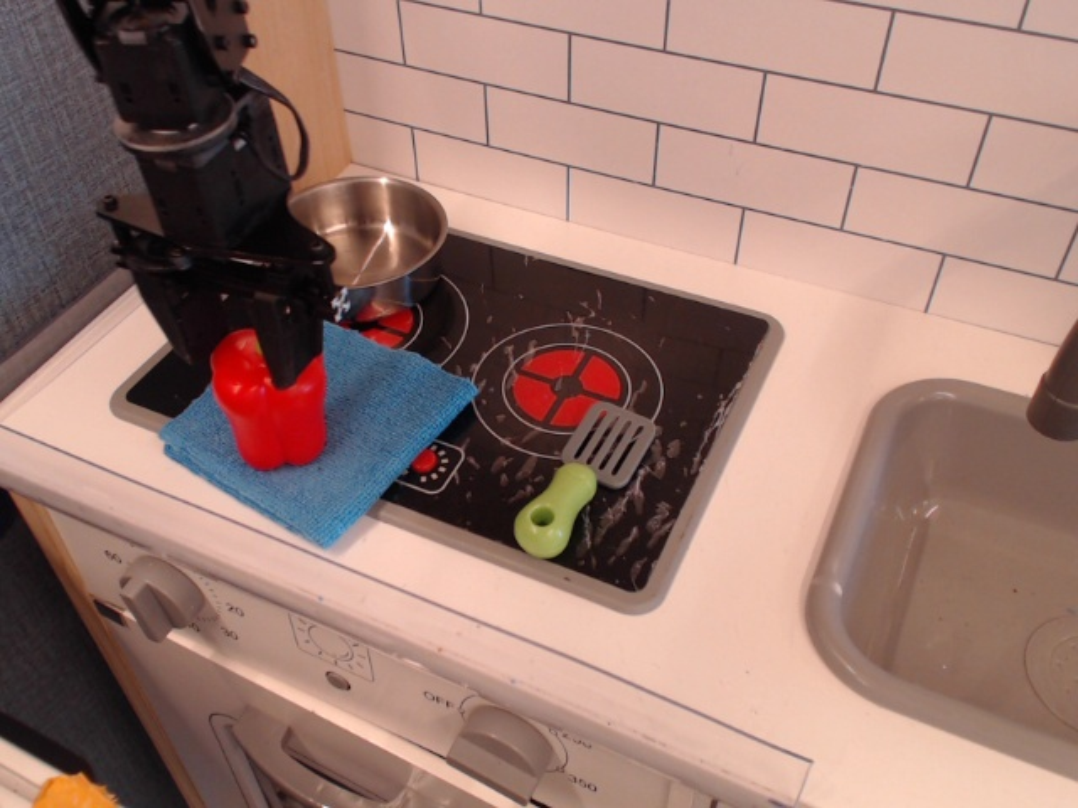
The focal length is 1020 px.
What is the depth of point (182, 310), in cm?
40.8
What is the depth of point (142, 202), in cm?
39.0
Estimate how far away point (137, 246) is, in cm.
39.4
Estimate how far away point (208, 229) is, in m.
0.362
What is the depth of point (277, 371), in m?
0.398
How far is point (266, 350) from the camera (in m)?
0.391
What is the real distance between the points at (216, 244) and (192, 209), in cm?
1.5
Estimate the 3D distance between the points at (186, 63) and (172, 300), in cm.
10.8
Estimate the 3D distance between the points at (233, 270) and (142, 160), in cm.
5.3
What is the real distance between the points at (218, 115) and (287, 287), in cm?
6.3
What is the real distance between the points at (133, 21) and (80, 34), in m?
0.018
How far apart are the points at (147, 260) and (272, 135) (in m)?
0.068
